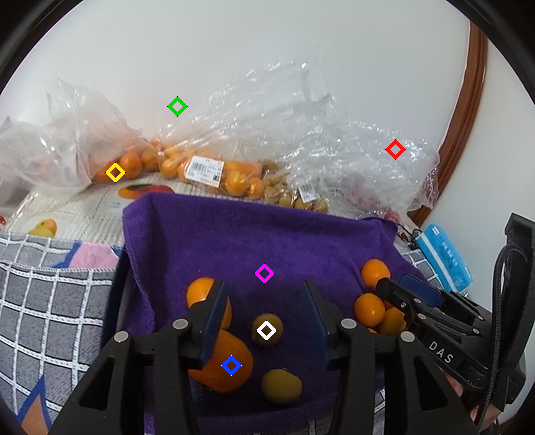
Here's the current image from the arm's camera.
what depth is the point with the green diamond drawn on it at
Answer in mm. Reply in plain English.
Around 280 millimetres.
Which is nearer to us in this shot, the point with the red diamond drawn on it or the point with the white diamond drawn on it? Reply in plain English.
That's the point with the white diamond drawn on it.
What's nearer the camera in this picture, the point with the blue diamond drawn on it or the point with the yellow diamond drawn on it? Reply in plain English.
Pretty sure it's the point with the blue diamond drawn on it.
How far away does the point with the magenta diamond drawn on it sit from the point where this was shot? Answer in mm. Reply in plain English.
Looks like 199 millimetres.
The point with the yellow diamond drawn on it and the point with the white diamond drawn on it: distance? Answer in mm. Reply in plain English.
They're about 290 millimetres apart.
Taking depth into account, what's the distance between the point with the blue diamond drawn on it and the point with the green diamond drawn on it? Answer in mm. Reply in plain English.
Looks like 368 millimetres.
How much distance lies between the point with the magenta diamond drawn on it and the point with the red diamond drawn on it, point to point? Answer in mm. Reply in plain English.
My estimate is 232 millimetres.
